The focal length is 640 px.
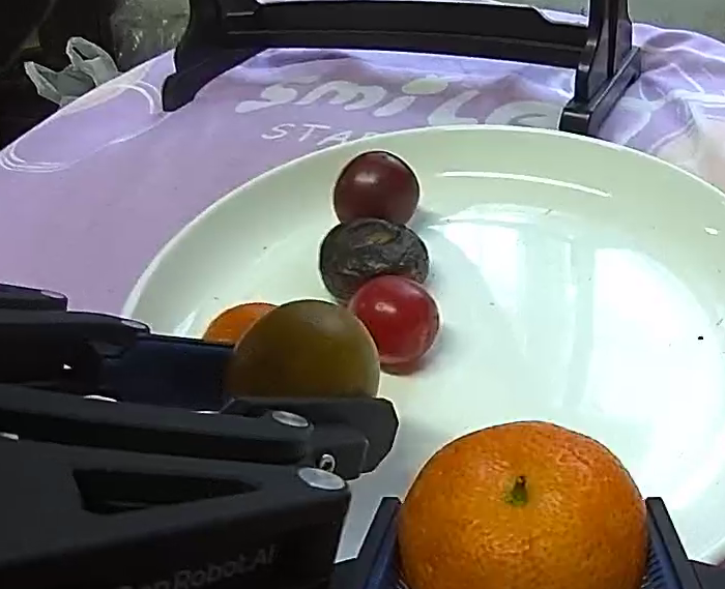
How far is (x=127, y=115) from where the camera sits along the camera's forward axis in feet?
1.672

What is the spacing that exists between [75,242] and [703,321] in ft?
1.106

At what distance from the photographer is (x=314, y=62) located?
1.667ft

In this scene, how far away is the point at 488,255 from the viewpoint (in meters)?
0.274

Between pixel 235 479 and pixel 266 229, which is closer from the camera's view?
pixel 235 479

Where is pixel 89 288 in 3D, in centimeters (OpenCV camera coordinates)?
(-14.6, -0.6, 31.8)

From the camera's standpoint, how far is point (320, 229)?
30.3 centimetres

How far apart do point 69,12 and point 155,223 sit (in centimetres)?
136.5

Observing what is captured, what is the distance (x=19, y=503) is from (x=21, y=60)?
1.803m

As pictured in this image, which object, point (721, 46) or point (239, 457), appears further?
point (721, 46)

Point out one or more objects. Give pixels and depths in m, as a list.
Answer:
- orange mandarin [521, 537]: 0.087 m

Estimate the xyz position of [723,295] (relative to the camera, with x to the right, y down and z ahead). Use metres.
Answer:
(0.142, -0.002, 0.224)

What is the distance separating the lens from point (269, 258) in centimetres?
29.4

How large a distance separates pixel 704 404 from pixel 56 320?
0.197 metres

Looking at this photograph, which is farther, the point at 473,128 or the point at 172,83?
the point at 172,83

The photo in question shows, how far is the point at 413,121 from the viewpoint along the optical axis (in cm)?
38.6

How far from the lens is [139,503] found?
68mm

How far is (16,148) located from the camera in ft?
1.592
